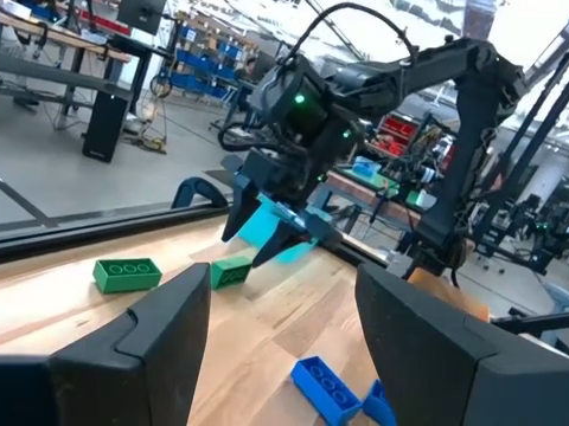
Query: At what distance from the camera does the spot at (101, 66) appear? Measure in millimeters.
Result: about 3387 millimeters
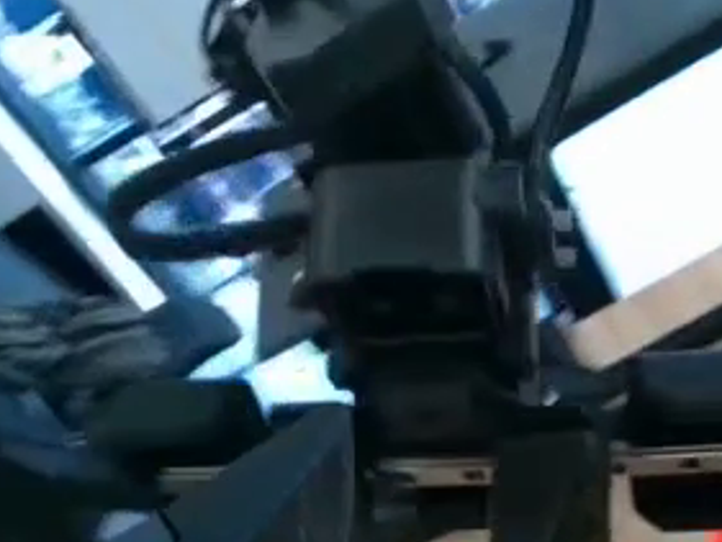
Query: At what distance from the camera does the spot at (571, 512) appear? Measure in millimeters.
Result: about 202 millimeters
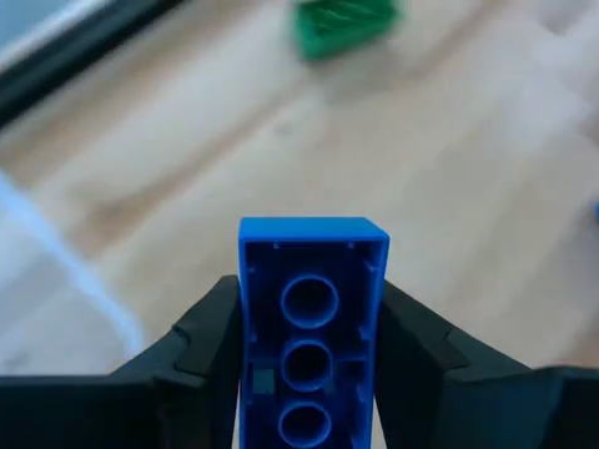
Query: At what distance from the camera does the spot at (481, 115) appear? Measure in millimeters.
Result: about 275 millimeters
